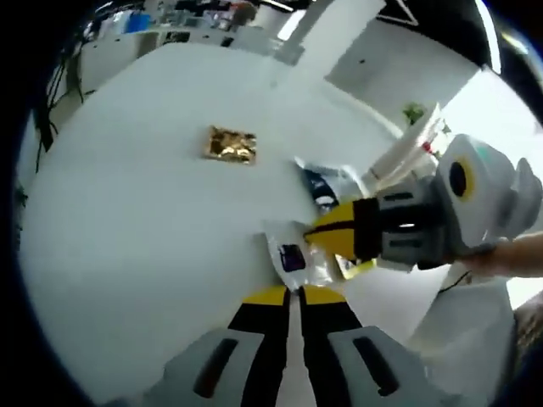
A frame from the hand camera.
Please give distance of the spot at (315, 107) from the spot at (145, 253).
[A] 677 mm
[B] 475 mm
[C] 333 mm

[B]

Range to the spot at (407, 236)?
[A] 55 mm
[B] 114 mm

[B]

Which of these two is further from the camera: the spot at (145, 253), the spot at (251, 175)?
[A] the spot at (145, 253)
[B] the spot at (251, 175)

[B]

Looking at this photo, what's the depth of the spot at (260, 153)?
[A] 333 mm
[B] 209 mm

[B]

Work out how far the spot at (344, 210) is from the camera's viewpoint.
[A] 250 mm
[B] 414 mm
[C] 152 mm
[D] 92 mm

[C]

